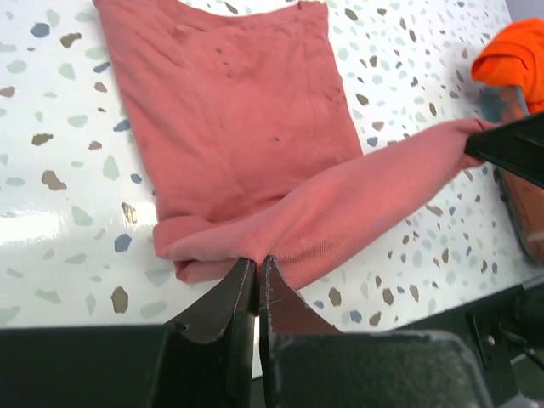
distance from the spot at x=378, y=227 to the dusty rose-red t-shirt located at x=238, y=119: 20.5 cm
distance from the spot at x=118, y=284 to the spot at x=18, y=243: 7.7 cm
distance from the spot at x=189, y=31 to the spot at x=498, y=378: 53.1 cm
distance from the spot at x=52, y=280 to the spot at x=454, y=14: 67.7 cm
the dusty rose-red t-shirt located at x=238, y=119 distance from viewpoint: 33.2 cm
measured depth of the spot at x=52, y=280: 24.7 cm
